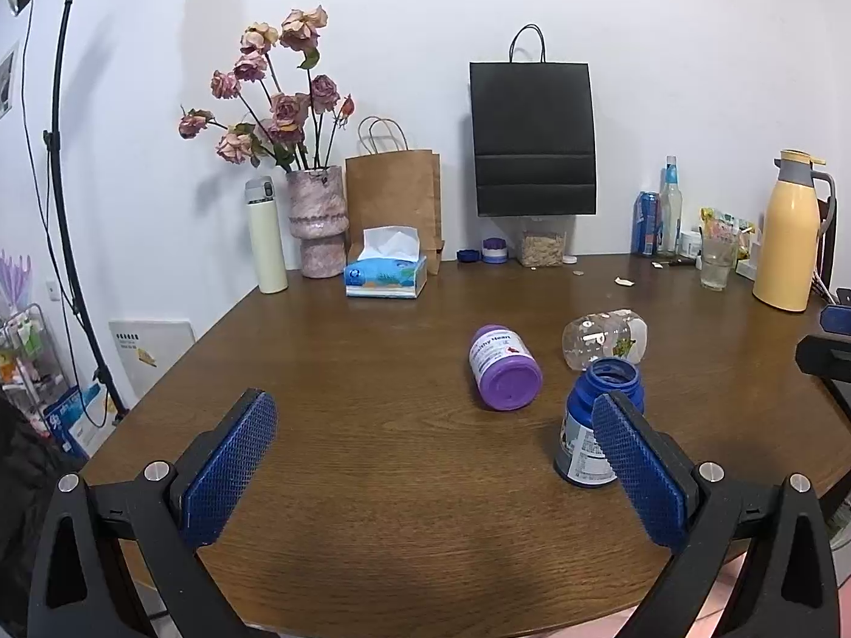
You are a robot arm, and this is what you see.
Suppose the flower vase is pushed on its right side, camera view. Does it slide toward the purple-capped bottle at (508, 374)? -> no
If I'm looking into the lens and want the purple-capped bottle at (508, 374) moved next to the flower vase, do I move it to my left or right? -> right
